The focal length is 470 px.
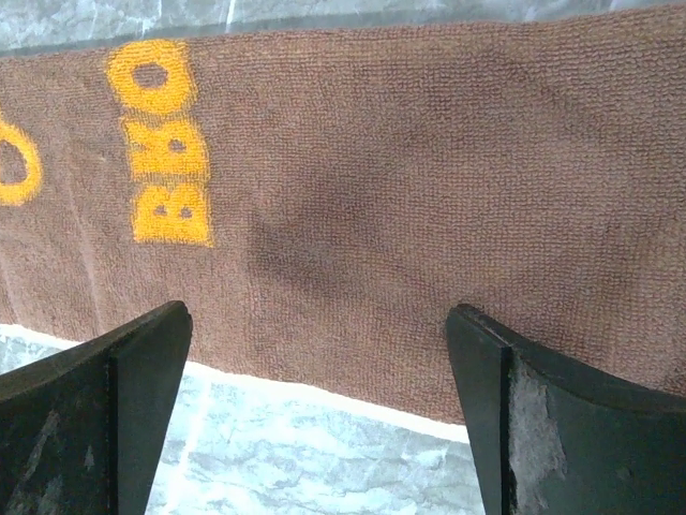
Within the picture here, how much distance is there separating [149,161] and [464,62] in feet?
0.41

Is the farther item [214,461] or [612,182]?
[214,461]

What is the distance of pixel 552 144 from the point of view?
5.31 inches

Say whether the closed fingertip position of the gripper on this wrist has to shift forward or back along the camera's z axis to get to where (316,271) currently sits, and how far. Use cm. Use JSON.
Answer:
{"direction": "forward", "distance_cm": 2.1}

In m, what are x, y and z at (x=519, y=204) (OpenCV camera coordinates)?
(0.053, -0.016, 0.142)

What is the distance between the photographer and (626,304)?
13.7 cm

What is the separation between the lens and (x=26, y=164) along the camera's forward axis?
213 mm

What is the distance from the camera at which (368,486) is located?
7.15 inches

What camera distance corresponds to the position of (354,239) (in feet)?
0.53

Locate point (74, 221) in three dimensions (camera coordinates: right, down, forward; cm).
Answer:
(-12.3, -1.6, 20.9)

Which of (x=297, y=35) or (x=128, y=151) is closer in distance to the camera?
(x=297, y=35)

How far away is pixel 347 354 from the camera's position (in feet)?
0.57

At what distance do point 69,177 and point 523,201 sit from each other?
189 millimetres

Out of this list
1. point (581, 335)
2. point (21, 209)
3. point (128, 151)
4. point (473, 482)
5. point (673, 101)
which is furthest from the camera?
point (21, 209)

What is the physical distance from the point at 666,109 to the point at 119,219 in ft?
0.65

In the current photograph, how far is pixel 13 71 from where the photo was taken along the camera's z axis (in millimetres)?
204

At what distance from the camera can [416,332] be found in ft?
0.53

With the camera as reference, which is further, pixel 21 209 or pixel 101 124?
pixel 21 209

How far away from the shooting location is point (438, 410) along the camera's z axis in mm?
164

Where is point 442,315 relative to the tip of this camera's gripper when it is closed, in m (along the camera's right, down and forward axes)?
(0.042, 0.002, 0.008)

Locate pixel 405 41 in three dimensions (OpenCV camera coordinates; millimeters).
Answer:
(19, -67, 143)

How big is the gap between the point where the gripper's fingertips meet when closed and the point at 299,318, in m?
0.03

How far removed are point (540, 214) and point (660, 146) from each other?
0.114ft

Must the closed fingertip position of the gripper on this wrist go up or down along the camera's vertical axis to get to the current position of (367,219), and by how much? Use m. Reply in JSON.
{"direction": "up", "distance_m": 0.031}

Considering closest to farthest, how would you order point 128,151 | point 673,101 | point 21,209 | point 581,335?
point 673,101 → point 581,335 → point 128,151 → point 21,209

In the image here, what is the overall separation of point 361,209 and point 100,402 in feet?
0.32

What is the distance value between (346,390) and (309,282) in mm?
43
